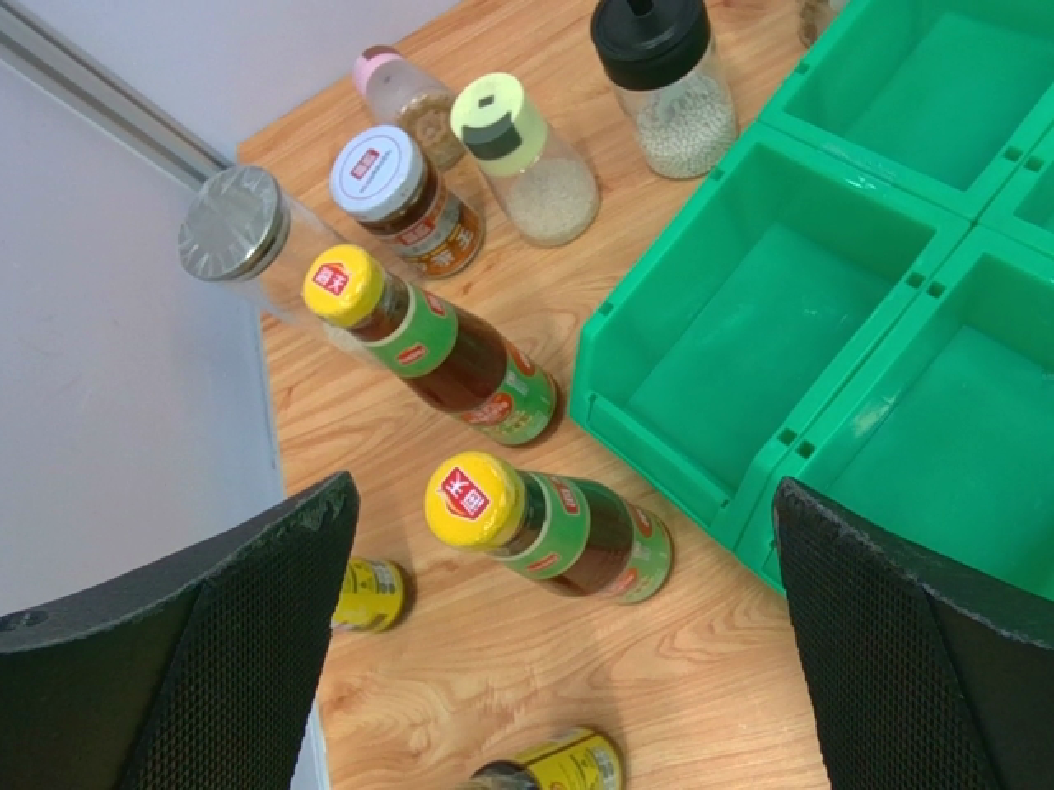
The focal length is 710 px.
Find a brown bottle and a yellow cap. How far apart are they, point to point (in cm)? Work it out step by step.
Brown bottle: pixel (427, 338), depth ≈ 31.8 cm
Yellow cap: pixel (345, 287), depth ≈ 28.1 cm
Offset across the image ≈ 3.0 cm
Depth offset = 31.8 − 28.1 = 3.7 cm
Straight-line distance = √(offset across the image² + depth offset²) = √(3.0² + 3.7²) = 4.8 cm
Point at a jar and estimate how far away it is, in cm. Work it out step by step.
Pixel: (656, 48)
Edge pixels: (618, 97), (722, 67)
Size in the image = √((722 − 618)² + (97 − 67)²) = 108 px
True size ≈ 6.0 cm
Depth = focal length × true size / size in the image = 710 × 6.0 / 108 = 39.4 cm
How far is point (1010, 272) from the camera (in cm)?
29.9
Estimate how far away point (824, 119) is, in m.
0.39
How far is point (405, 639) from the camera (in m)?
0.44
